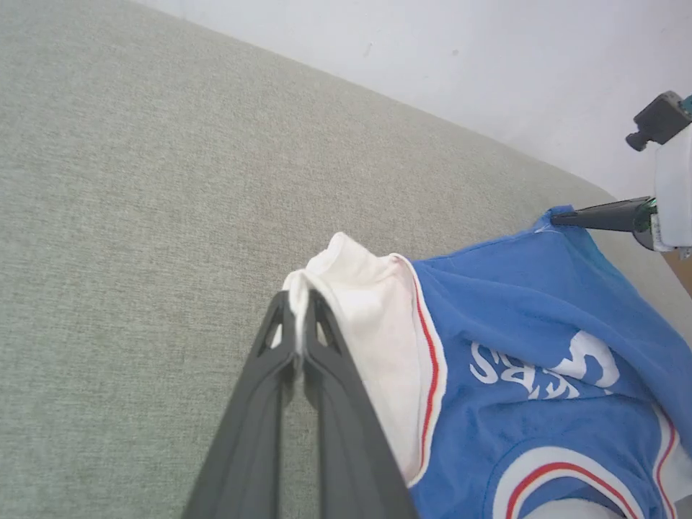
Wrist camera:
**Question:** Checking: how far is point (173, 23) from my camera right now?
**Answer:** 12.7 in

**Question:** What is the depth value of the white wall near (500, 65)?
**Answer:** 23.1 in

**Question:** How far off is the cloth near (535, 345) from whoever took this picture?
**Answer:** 10.0 in

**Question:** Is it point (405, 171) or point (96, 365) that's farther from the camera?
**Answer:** Point (405, 171)

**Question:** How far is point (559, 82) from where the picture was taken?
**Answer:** 24.6 in

